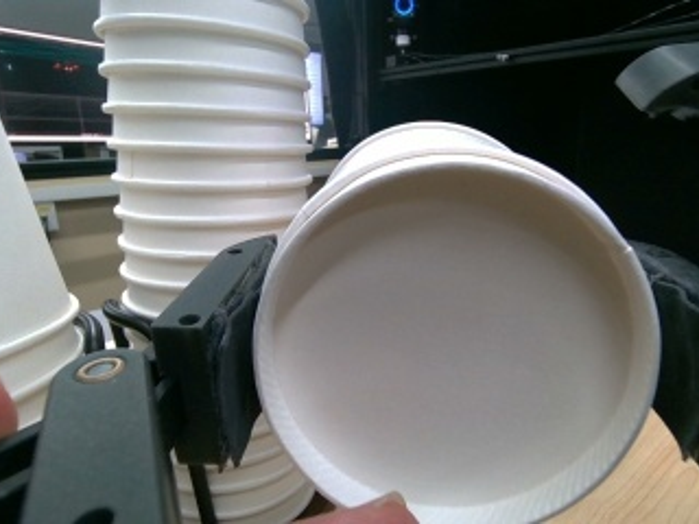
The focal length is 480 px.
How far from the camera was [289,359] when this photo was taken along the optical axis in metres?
0.091

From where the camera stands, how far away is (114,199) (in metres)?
1.548

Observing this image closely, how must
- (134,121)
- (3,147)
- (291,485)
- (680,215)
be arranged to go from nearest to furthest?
(3,147)
(134,121)
(291,485)
(680,215)

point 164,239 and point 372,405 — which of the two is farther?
point 164,239

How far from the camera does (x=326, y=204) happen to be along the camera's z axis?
8.0 centimetres

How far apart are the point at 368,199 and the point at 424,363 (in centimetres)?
3.2

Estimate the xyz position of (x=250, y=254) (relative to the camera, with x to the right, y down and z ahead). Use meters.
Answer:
(-0.020, -0.002, 0.100)

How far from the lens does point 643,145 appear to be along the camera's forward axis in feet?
3.008

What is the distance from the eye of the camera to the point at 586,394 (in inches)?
3.31

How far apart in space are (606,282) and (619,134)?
1.074 m

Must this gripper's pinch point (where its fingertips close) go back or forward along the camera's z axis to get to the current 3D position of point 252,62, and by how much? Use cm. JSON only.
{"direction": "forward", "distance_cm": 7.5}

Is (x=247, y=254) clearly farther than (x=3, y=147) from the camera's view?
No

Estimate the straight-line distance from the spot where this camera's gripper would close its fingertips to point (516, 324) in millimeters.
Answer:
30

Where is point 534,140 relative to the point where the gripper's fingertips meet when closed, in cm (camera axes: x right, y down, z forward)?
(43.6, -30.7, 101.9)

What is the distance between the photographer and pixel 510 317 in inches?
3.32

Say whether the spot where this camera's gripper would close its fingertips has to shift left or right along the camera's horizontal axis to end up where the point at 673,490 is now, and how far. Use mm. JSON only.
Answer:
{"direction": "right", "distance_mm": 161}

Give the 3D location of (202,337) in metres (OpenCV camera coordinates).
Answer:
(-0.022, 0.012, 0.075)

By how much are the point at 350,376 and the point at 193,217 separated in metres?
0.126

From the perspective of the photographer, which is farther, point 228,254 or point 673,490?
point 673,490

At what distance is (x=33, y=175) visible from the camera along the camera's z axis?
3.542 feet

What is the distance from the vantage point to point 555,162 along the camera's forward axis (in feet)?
3.634

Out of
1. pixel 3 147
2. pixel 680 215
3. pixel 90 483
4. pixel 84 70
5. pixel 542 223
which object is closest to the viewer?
pixel 90 483

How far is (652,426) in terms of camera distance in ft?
0.991

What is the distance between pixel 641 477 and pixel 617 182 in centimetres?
88.4

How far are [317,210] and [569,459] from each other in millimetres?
66

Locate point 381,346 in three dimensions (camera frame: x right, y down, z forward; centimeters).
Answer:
(0.6, 1.6, 8.9)
